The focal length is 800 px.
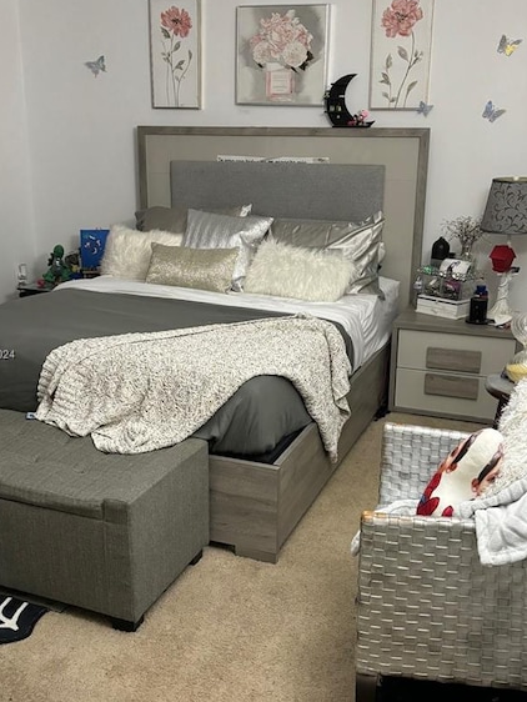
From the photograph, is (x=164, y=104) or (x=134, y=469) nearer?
(x=134, y=469)

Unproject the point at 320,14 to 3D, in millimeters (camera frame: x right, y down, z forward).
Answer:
(285, -1694, 4034)

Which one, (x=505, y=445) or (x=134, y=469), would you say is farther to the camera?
(x=134, y=469)

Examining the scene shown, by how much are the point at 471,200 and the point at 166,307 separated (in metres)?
1.68

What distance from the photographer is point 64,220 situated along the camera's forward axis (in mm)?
4886

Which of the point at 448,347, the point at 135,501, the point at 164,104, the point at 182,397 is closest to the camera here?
the point at 135,501

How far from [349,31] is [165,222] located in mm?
1338

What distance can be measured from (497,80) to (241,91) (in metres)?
1.32

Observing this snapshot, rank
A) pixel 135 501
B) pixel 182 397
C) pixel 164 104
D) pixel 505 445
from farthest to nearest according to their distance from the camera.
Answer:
pixel 164 104 → pixel 182 397 → pixel 135 501 → pixel 505 445

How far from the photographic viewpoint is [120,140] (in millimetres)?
4613

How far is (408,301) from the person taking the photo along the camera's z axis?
164 inches

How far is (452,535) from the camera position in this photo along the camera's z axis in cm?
164

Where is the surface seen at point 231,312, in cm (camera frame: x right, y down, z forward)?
(-14, -16, 342)

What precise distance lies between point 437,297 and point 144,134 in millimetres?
1894

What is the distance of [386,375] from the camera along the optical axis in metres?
4.07

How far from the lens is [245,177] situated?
4.29 m

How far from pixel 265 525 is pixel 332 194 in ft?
6.79

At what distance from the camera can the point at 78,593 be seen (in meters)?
2.30

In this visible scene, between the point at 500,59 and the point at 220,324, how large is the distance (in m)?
1.93

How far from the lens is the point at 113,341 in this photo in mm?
2913

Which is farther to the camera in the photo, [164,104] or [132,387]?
[164,104]

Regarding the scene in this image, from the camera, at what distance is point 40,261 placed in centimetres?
503

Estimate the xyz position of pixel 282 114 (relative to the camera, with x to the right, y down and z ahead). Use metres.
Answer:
(0.10, -1.26, 4.27)
